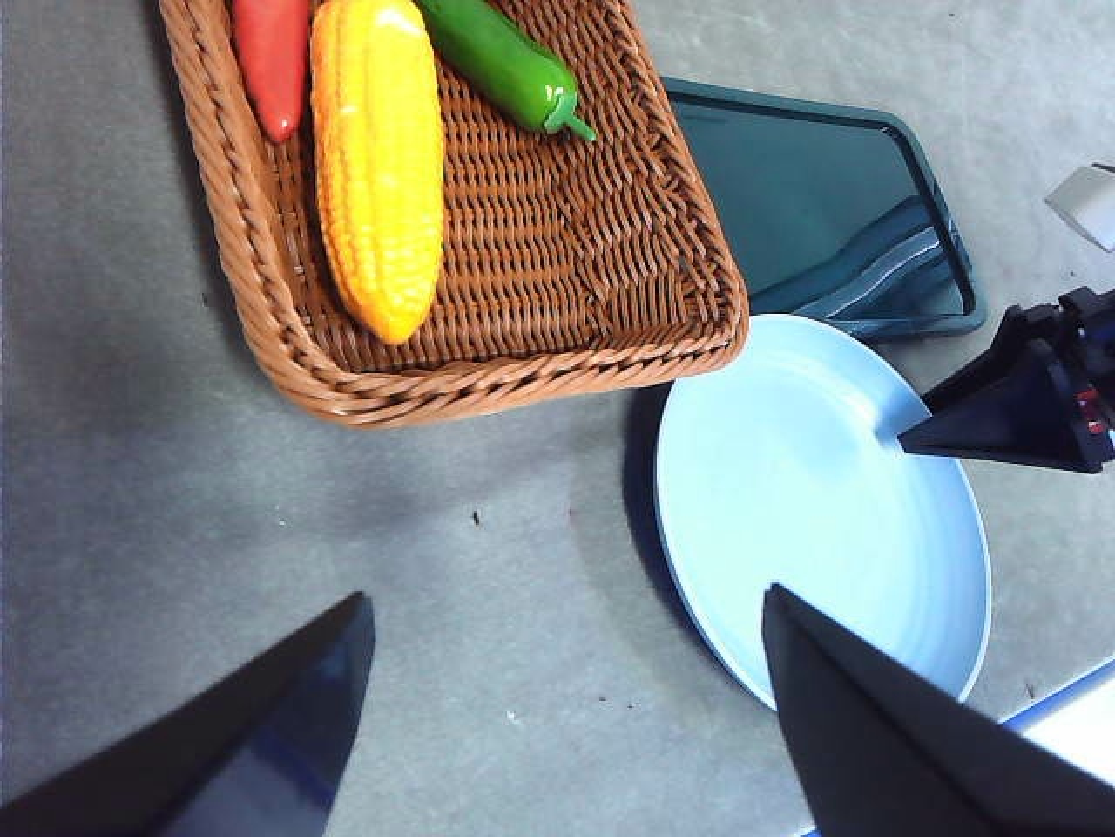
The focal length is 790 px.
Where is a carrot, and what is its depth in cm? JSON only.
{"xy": [272, 60], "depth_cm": 29.0}
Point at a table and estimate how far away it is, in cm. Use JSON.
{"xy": [211, 525], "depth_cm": 26.2}
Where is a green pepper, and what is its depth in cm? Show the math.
Position in the image: (500, 60)
Opposite edges: (485, 94), (529, 39)
Span in the image = √((529 - 485)² + (94 - 39)²) = 70 px
Real span ≈ 3.1 cm
Depth = focal length · real span / span in the image = 790 · 3.1 / 70 = 35.0 cm
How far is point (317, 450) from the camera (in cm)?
28.7
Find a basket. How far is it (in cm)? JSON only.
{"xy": [575, 297], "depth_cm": 35.3}
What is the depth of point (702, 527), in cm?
35.4
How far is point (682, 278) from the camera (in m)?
0.337
